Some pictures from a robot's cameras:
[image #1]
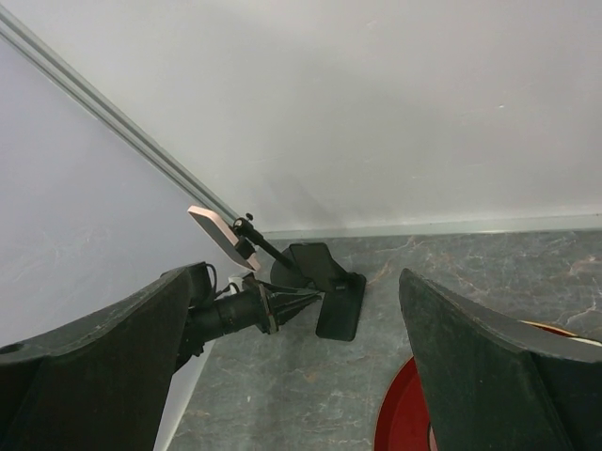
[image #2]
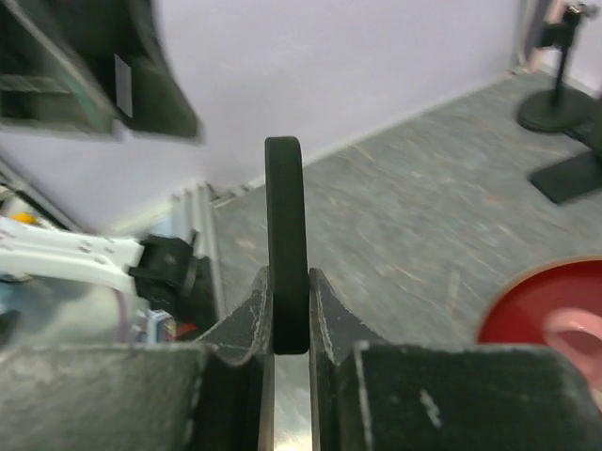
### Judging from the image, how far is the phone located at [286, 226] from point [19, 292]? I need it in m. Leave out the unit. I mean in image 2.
0.883

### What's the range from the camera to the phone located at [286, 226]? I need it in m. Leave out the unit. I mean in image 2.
0.117

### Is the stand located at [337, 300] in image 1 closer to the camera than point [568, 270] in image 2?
no

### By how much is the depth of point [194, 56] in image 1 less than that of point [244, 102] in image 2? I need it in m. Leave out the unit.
0.187

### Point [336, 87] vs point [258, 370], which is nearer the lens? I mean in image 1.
point [336, 87]

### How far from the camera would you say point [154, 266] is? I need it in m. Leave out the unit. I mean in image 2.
0.477

